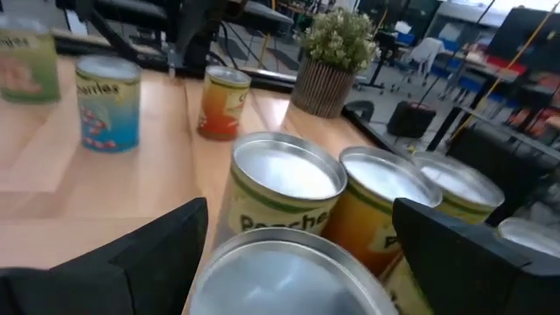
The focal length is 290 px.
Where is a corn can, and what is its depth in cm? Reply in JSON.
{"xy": [386, 178], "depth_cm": 18.3}
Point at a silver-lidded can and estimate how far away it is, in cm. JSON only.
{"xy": [286, 182], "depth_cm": 15.0}
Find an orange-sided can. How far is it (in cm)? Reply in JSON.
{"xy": [226, 81], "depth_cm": 39.5}
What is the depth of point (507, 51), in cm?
246.8
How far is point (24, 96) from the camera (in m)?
0.379
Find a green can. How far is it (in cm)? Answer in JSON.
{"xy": [28, 52], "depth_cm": 35.5}
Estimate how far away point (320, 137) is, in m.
0.569
